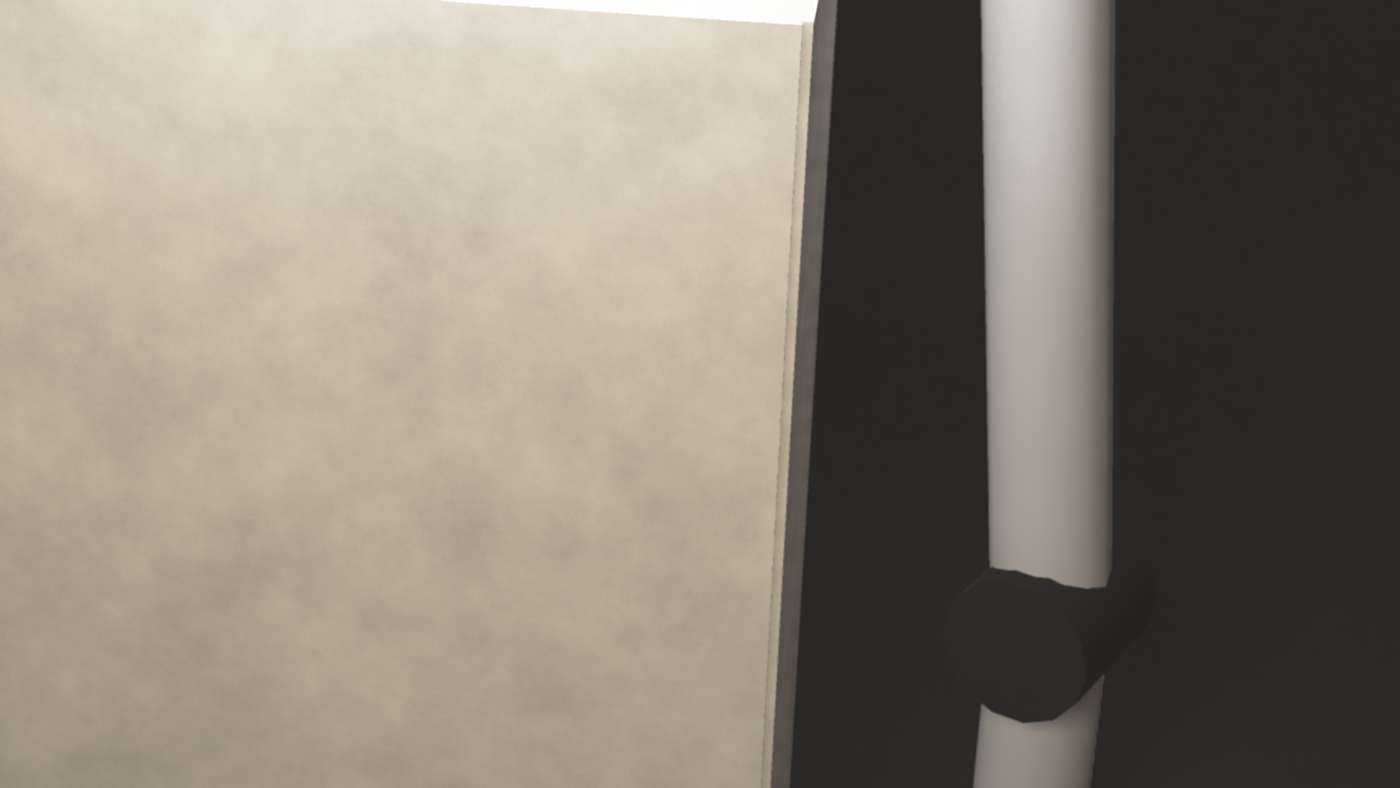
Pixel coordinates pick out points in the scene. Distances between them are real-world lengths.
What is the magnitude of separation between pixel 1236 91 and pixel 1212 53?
0.390 feet

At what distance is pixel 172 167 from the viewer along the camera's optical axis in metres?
1.289

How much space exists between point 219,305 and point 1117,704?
0.823 meters

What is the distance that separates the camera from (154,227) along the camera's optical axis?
4.279ft

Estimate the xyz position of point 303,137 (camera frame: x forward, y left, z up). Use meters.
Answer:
(1.275, 0.187, 0.121)

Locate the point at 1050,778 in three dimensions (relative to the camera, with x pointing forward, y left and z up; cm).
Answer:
(163.6, -21.2, -23.2)

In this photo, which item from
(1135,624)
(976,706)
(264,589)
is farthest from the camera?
(976,706)

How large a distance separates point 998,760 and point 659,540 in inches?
15.06

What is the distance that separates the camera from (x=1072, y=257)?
149.4 centimetres

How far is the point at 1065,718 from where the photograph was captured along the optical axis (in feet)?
5.309

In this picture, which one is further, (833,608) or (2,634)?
(833,608)

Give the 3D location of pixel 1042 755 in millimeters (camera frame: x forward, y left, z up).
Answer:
(1629, -206, -217)

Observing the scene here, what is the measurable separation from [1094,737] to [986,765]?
0.068 meters

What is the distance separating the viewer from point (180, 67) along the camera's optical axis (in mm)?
1265

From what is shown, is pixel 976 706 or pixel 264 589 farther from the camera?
pixel 976 706

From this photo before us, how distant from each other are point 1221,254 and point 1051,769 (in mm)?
1057

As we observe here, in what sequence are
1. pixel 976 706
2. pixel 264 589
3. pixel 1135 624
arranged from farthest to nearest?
pixel 976 706 > pixel 1135 624 > pixel 264 589

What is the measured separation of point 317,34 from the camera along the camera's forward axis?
4.101 feet

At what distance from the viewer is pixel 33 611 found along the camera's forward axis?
141.4cm

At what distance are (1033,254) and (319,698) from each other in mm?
456

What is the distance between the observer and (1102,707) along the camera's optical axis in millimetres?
1892

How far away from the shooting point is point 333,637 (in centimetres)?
140.2
